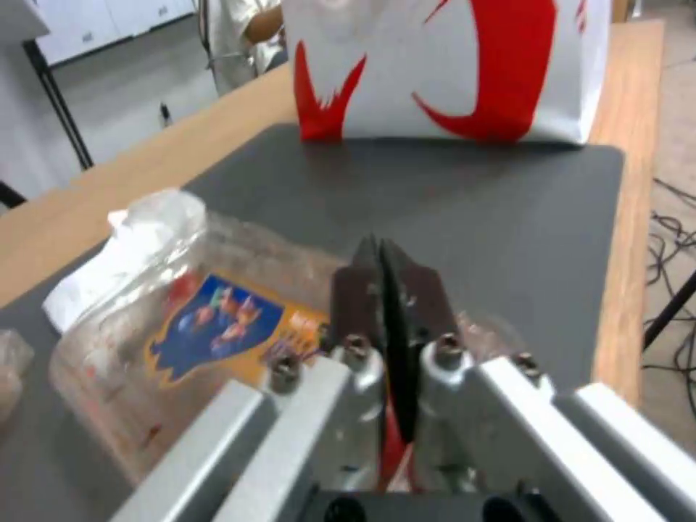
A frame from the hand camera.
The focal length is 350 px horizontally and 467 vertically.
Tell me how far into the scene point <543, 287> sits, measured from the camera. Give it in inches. Somewhere near 7.5 inches.
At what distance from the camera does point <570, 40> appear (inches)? 9.3 inches.
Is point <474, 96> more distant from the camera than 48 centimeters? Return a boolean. False
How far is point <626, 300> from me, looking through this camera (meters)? 0.177 meters.
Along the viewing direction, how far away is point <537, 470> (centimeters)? Looks like 6.4 centimeters.
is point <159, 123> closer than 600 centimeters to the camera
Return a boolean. True
